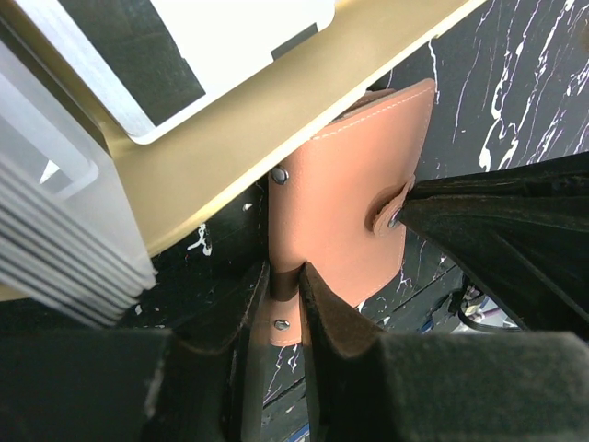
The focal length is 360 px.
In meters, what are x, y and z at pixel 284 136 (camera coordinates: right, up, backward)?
(-0.001, 0.017, -0.069)

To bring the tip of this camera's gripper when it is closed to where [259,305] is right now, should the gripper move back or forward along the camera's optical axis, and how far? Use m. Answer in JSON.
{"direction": "back", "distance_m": 0.047}

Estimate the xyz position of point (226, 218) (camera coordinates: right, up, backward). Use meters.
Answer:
(-0.021, 0.002, -0.126)

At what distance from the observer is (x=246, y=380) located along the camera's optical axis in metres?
0.074

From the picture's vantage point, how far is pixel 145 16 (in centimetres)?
6.3

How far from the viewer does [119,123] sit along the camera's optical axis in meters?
0.071

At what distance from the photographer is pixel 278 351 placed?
0.626ft

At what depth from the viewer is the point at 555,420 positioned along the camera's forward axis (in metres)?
0.029

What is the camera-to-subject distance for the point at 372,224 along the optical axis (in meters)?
0.154

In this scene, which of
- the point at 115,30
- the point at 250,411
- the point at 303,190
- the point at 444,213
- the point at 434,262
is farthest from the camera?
the point at 434,262

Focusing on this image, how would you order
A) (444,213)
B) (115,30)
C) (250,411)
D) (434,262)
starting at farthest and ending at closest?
1. (434,262)
2. (444,213)
3. (250,411)
4. (115,30)

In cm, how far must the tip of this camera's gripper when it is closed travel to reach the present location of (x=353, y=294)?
4.7

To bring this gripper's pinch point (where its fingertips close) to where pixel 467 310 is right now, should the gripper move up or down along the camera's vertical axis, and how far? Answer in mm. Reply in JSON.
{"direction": "down", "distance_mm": 71}

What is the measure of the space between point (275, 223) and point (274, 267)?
2.1 cm

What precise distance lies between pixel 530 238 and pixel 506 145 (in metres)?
0.173

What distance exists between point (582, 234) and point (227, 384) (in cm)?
12.1

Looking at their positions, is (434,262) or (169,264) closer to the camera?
(169,264)

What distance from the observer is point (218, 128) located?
76 mm

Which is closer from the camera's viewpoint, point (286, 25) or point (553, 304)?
point (286, 25)

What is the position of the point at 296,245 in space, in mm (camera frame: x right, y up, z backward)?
(3, -8, -130)

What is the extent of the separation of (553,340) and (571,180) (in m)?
0.122

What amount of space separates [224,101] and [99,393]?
6.7cm

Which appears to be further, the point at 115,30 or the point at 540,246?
the point at 540,246

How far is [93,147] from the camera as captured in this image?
6.2 centimetres

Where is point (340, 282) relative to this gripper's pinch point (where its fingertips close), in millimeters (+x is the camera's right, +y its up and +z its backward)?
(26, -8, -14)

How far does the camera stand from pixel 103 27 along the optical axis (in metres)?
0.061

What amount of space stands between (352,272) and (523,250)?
0.068 m
